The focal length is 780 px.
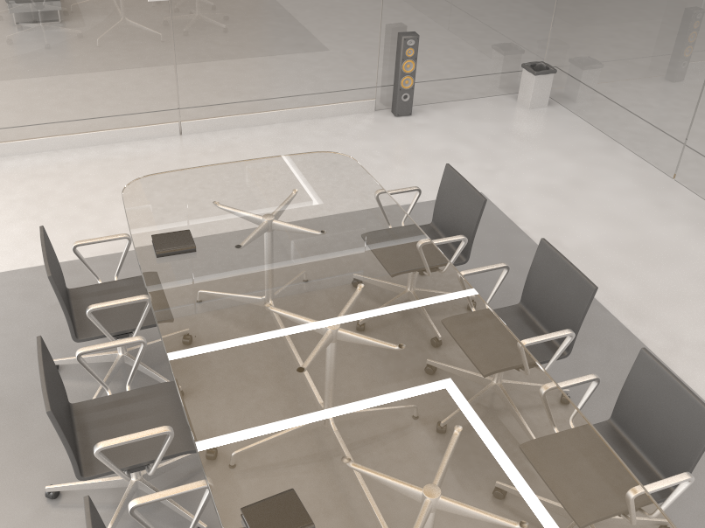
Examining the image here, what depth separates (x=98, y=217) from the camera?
5160 mm

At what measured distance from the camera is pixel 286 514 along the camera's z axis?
2.38m

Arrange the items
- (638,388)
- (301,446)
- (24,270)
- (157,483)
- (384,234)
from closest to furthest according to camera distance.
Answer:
(301,446)
(638,388)
(157,483)
(384,234)
(24,270)

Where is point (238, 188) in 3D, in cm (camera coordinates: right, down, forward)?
(-61, -40, 410)

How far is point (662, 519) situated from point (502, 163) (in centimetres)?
398

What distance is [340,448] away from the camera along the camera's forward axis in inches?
104

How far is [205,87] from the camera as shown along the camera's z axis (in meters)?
6.12

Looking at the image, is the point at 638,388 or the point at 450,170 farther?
the point at 450,170

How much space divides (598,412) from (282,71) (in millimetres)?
3785

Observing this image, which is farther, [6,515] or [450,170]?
[450,170]

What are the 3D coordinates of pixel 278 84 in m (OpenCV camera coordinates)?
(-0.60, -1.47, 6.34)

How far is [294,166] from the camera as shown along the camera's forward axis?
4.34 metres

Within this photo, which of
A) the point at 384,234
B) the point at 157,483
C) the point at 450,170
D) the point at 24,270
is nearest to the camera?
the point at 157,483

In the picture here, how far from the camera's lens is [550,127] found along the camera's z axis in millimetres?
6729

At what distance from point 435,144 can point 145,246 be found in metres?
3.30

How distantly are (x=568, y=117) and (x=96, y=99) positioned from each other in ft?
13.1

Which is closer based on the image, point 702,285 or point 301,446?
point 301,446

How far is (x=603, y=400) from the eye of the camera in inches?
155

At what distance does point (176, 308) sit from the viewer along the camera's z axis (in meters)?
3.24

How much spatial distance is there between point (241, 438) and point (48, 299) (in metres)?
2.24

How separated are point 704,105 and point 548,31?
191 centimetres

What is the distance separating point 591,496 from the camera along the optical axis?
2536 mm

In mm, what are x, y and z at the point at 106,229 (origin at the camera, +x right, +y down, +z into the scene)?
(-1608, -226, 5042)
